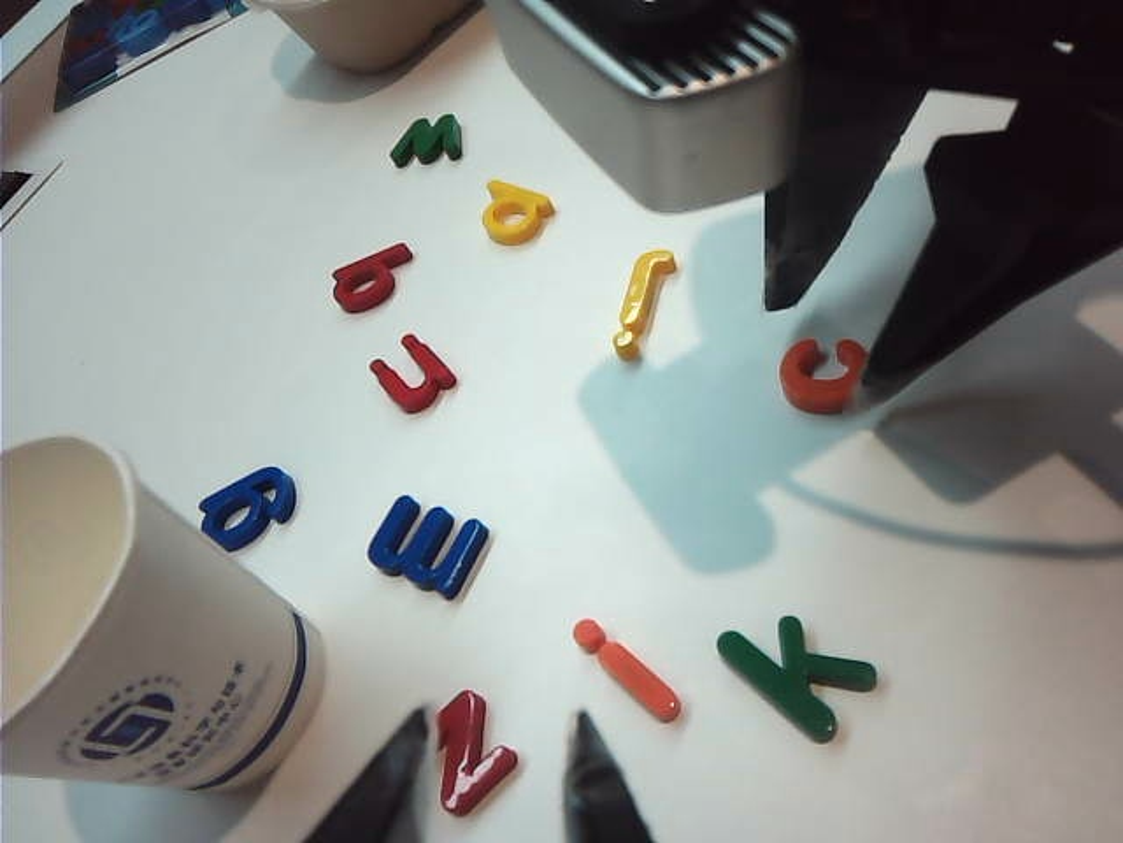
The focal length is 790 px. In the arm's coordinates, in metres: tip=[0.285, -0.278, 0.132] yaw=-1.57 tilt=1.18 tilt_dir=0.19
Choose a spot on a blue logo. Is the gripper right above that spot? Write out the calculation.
Blue logo: at (130, 726)
Going straight down, the gripper lands: below the image
Error right in the image ≈ -0.104 m
Error up in the image ≈ 0.020 m
Image right, in the arm's axes = (cos(yaw), sin(yaw)) = (cos(-1.57), sin(-1.57)) = (0.001, -1.000)
Image up, in the arm's axes = (-sin(yaw), cos(yaw)) = (1.000, 0.001)
Move = error right * image right + error up * image up = -0.104 * (0.001, -1.000) + 0.020 * (1.000, 0.001) = (0.020, 0.104) m
New position = tip + move = (0.285, -0.278) + (0.020, 0.104) = (0.305, -0.174) m
Length of the move = sqrt(0.020^2 + 0.104^2) = 0.106 m
Lined up (within 0.02 m)? 0.106 >= 0.02, so no
